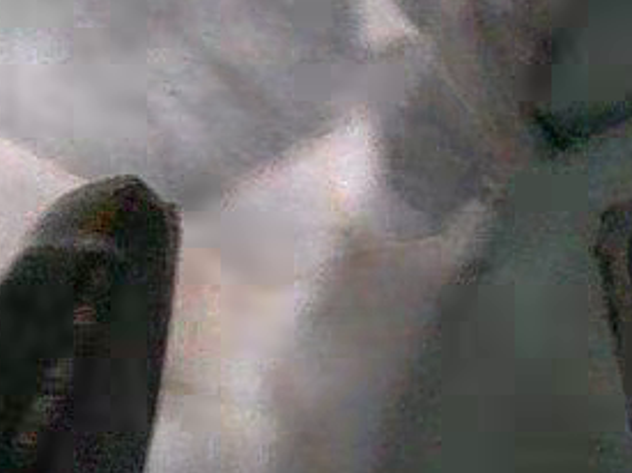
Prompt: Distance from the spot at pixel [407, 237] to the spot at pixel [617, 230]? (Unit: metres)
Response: 0.852 m

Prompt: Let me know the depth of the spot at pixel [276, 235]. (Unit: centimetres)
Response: 85.4 cm

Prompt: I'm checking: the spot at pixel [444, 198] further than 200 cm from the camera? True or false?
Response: false

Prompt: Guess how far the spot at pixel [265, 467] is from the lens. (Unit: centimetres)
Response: 80.9 cm

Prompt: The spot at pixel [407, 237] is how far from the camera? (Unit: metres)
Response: 0.958 m

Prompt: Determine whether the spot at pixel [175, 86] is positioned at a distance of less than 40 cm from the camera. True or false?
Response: false

